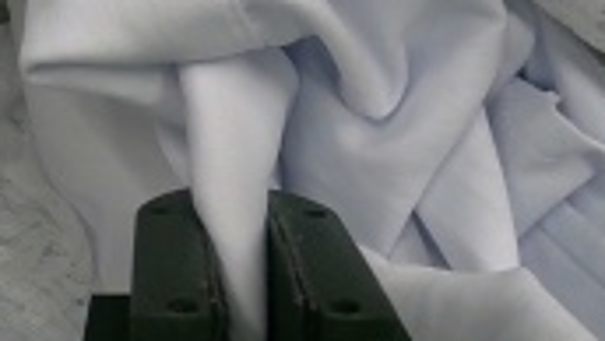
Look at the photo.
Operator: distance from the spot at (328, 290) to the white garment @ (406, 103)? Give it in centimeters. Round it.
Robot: Roughly 6 cm in a straight line.
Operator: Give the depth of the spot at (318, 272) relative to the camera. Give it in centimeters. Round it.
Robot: The spot at (318, 272) sits about 9 cm away.
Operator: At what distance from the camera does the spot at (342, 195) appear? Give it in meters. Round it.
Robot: It's 0.12 m away.
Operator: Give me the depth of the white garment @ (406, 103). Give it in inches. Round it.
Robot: Looks like 5 in.
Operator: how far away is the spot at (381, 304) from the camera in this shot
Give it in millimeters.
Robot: 80 mm from the camera.
